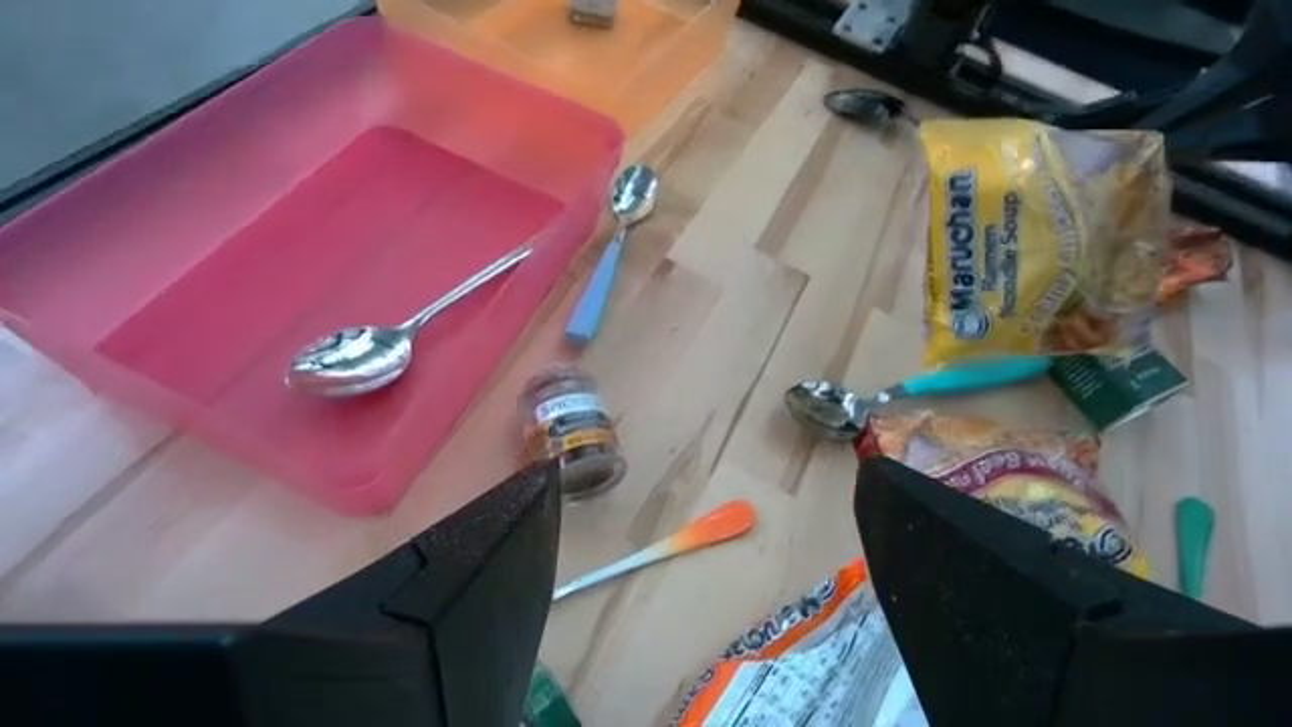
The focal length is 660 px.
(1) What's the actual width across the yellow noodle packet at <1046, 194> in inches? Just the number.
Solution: 4.6
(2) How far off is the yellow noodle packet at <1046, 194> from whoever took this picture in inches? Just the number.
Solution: 12.6
